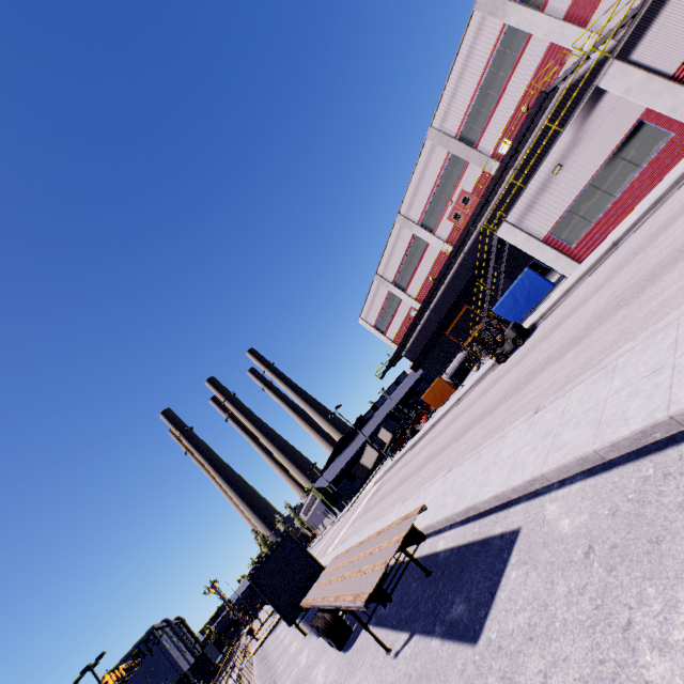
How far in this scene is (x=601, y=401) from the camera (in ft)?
20.2

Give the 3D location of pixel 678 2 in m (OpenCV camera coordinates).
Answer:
(12.70, -12.82, 12.92)

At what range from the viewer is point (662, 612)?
330 cm

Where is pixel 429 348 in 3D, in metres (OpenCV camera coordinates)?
(10.20, 0.81, 40.06)

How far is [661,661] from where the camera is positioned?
303 centimetres

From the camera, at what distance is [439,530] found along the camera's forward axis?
10664 millimetres

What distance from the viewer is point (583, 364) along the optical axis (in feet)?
29.7

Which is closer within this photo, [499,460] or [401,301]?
[499,460]

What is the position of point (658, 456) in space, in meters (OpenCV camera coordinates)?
(4.38, 1.59, 4.73)

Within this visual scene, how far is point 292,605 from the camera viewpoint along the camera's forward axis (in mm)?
15539

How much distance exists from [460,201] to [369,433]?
57.6m

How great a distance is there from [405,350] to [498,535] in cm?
3799

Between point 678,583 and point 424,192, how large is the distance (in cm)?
3273

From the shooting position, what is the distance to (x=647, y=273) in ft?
31.4

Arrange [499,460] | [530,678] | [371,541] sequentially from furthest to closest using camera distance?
[371,541] → [499,460] → [530,678]

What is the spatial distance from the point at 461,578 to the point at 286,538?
39.5 ft

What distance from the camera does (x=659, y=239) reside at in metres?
10.6

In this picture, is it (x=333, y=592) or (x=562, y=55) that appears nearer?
(x=333, y=592)

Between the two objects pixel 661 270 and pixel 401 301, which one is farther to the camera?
pixel 401 301

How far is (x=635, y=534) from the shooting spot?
4.18 m

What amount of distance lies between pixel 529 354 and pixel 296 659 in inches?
701

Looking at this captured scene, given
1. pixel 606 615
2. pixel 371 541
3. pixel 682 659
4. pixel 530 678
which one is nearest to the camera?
pixel 682 659

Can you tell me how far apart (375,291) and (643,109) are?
95.3 ft
